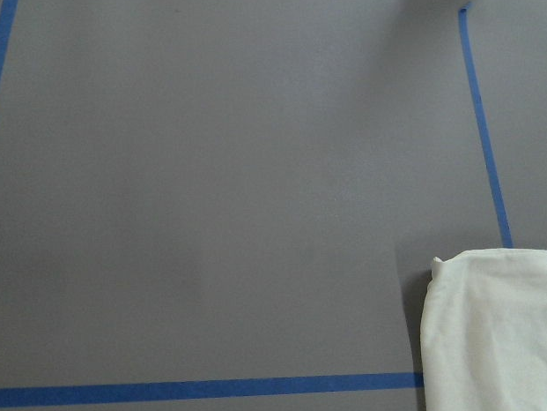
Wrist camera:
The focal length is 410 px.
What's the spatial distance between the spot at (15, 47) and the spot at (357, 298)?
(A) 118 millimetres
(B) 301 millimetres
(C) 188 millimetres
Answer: (B)
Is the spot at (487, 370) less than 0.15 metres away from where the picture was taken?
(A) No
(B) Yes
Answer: (A)
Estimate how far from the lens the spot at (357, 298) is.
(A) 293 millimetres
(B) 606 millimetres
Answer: (A)
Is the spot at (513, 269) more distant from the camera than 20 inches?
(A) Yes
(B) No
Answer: (B)
